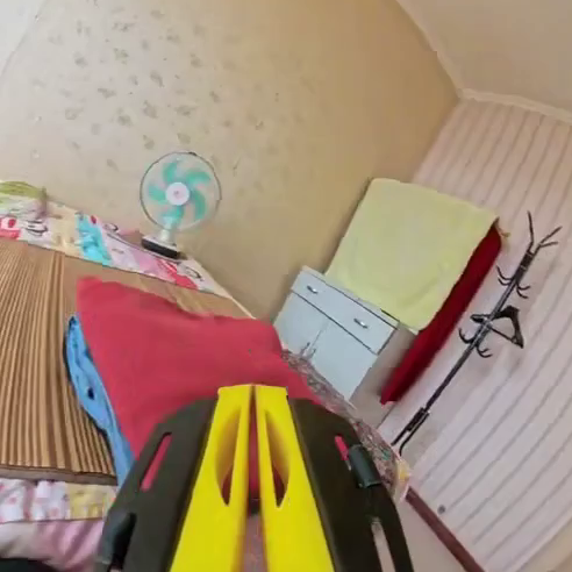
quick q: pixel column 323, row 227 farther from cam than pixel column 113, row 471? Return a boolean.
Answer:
true
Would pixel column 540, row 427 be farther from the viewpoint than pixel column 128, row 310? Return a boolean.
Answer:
true
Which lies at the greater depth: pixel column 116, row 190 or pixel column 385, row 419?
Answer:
pixel column 385, row 419
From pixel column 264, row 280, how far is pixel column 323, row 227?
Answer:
2.1 feet
